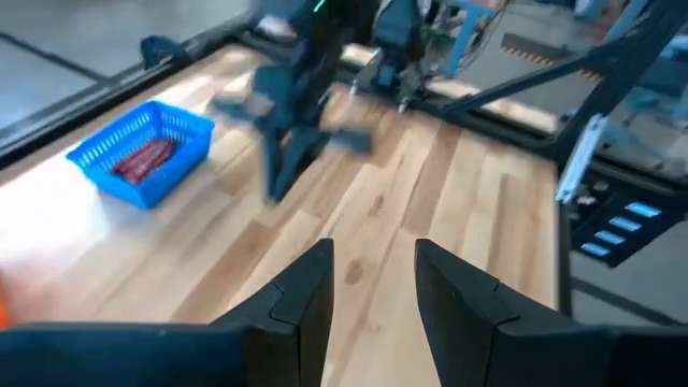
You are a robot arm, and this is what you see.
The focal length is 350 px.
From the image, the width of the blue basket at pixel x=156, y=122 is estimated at 0.151 metres.
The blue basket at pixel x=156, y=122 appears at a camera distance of 0.521 metres.
